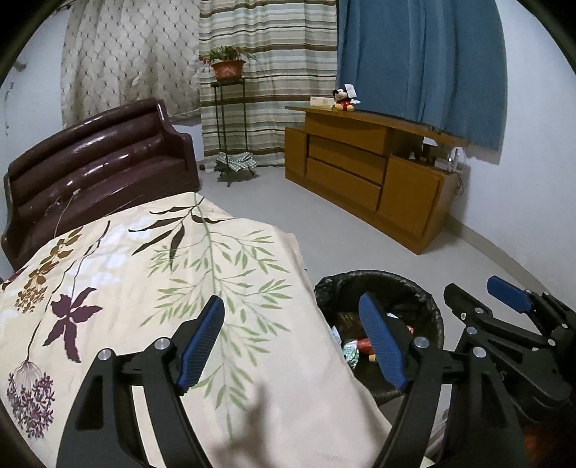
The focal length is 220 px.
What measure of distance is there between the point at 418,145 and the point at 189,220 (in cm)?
138.5

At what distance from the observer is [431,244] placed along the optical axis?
1.230 m

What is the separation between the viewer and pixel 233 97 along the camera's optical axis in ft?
5.490

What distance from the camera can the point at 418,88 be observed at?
3.593 ft

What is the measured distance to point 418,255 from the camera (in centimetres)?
115.2

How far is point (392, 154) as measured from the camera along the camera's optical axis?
3.501ft

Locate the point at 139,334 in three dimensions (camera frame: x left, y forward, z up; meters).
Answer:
(0.160, 0.177, -0.097)

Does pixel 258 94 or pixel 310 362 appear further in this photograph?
pixel 258 94

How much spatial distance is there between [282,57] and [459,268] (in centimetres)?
222.8

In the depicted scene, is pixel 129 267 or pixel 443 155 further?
pixel 443 155

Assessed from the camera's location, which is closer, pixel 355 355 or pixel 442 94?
pixel 355 355

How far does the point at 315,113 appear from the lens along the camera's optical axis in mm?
1316

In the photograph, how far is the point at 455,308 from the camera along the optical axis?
0.120 m

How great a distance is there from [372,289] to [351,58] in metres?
1.900

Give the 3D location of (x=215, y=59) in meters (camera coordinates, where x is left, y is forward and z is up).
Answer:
(0.657, 1.339, 1.578)

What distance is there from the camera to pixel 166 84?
155.1cm

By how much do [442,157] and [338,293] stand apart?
1.310 m
